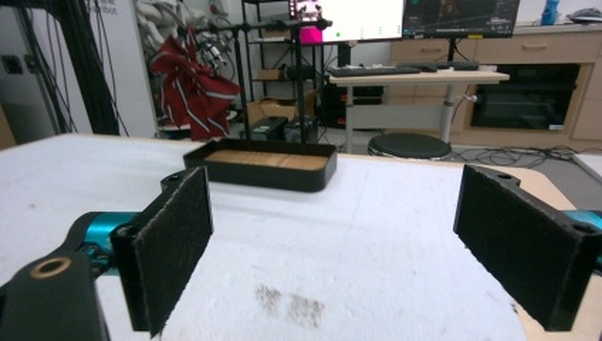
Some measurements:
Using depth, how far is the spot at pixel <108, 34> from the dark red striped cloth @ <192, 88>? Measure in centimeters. Roughly 222.8 centimeters.
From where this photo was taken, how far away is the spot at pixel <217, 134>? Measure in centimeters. Around 43.9 centimeters.
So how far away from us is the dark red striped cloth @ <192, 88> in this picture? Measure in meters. I'd say 0.410 meters.
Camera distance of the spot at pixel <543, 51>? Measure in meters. Roughly 2.154 meters from the viewpoint.
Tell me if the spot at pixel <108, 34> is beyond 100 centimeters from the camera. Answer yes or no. yes
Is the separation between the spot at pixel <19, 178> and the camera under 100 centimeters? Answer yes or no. yes
